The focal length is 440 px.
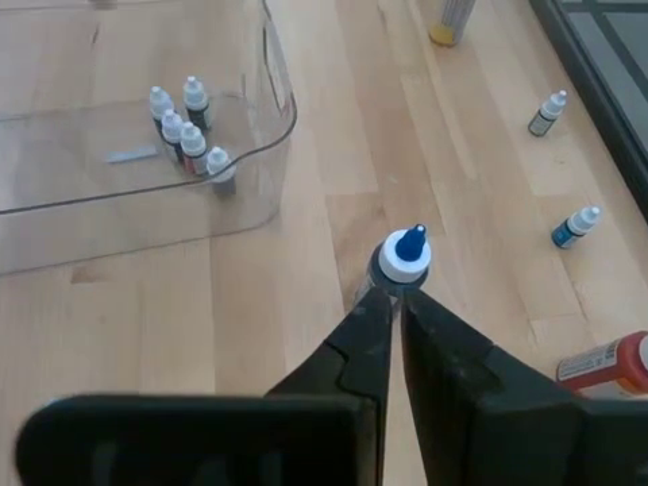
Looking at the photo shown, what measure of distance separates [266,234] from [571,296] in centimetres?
23.9

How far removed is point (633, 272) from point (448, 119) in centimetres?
20.6

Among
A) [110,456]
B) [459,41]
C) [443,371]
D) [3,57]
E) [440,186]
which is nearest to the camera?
[110,456]

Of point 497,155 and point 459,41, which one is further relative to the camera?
point 459,41

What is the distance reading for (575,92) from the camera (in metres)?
0.438

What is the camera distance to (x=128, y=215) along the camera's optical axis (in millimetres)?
275

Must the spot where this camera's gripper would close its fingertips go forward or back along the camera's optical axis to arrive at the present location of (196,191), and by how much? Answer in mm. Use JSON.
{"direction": "forward", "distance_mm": 158}

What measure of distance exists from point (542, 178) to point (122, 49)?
40.2 centimetres

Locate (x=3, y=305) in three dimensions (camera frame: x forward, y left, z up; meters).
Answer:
(0.297, 0.207, -0.041)

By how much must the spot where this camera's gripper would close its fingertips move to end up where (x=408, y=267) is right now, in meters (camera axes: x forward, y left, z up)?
(0.125, -0.027, 0.005)

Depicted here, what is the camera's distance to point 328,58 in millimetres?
433

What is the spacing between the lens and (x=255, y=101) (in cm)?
39.6

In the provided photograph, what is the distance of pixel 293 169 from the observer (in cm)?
36.5

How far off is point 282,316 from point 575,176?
0.960ft

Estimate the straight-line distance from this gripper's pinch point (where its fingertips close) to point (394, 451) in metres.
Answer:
0.195

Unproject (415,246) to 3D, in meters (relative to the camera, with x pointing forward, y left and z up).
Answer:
(0.230, -0.049, -0.002)

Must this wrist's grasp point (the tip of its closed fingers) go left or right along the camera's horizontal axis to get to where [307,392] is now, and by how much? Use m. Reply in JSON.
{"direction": "left", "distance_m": 0.020}

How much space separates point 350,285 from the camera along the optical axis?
12.55 inches

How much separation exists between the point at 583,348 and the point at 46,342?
1.197 feet

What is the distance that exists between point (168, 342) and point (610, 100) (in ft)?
1.489

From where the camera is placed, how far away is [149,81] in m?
0.399

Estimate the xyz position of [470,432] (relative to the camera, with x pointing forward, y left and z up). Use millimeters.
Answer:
(61, -21, -27)

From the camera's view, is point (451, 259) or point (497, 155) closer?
point (451, 259)

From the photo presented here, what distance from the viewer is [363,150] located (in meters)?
0.380

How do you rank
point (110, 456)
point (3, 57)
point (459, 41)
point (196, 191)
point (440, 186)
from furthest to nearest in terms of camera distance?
point (459, 41) > point (3, 57) > point (440, 186) > point (196, 191) > point (110, 456)

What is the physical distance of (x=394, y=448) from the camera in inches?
10.54

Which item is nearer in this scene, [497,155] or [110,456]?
[110,456]
